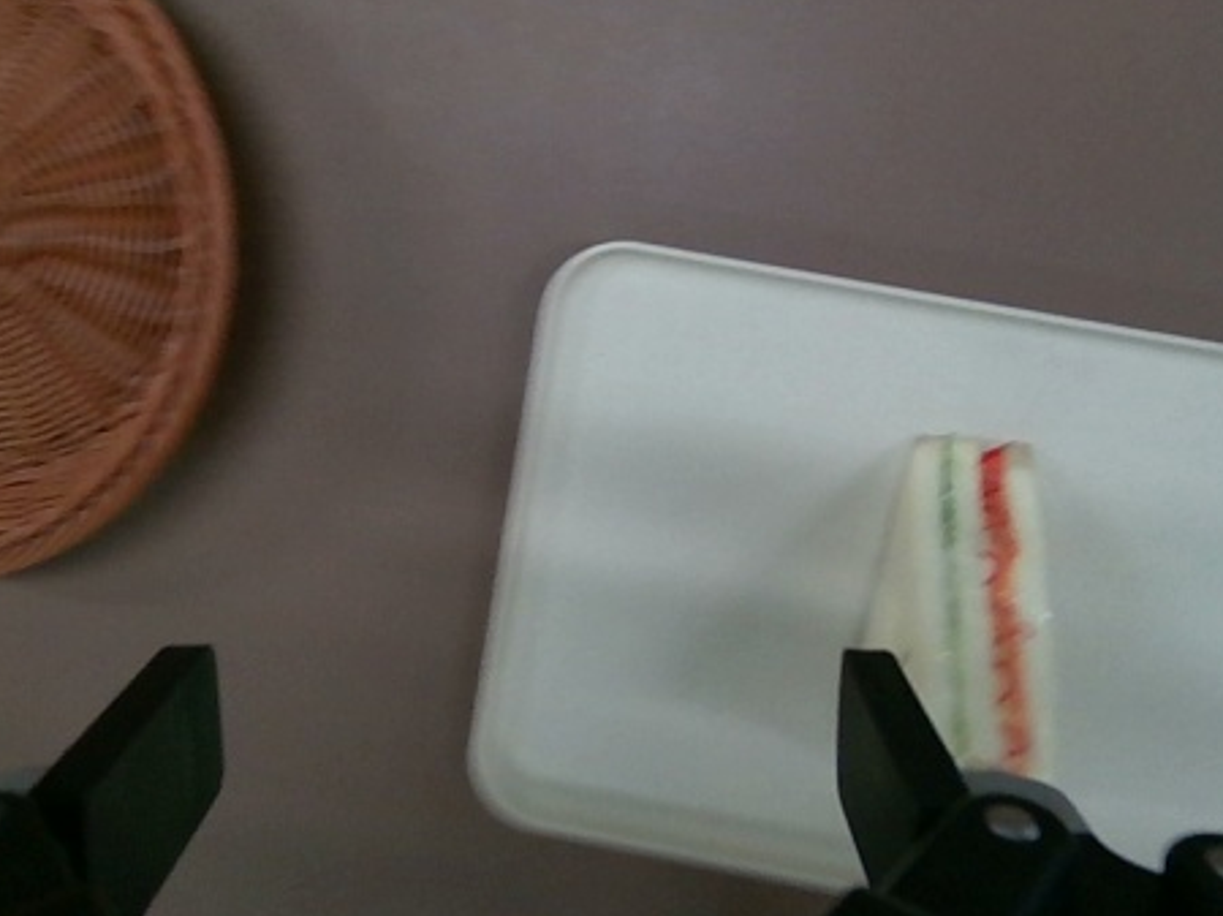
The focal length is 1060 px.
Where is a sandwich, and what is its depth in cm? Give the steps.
Location: (977, 596)
Opposite edges: (868, 606), (1047, 606)
Size in the image = 1047 - 868 = 179 px
Physical size ≈ 7.3 cm
Depth = focal length · physical size / size in the image = 1060 · 7.3 / 179 = 43.2 cm
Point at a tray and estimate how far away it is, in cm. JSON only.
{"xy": [688, 555], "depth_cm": 46.2}
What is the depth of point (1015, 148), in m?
0.438
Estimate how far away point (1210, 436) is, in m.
0.440
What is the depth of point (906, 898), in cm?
9.0
